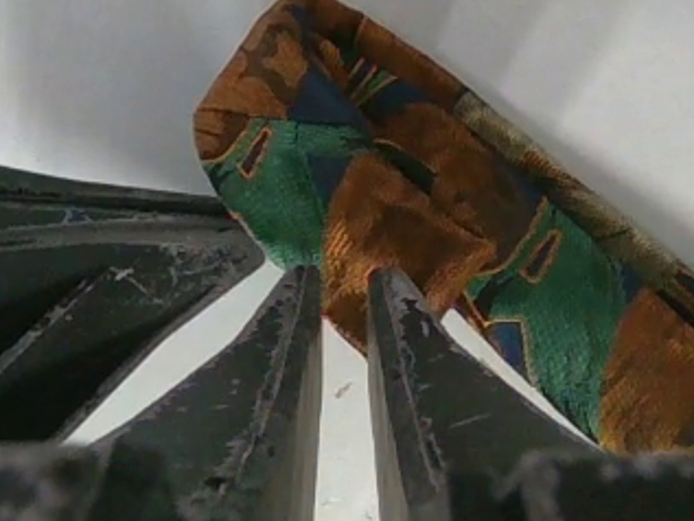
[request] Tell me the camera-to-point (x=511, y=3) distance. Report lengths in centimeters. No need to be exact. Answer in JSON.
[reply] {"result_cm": 17}
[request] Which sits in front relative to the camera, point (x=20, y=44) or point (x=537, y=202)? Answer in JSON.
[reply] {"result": "point (x=537, y=202)"}
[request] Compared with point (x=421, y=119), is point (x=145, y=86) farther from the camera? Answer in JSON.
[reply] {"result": true}
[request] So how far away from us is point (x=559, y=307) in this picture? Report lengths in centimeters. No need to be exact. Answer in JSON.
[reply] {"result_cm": 18}
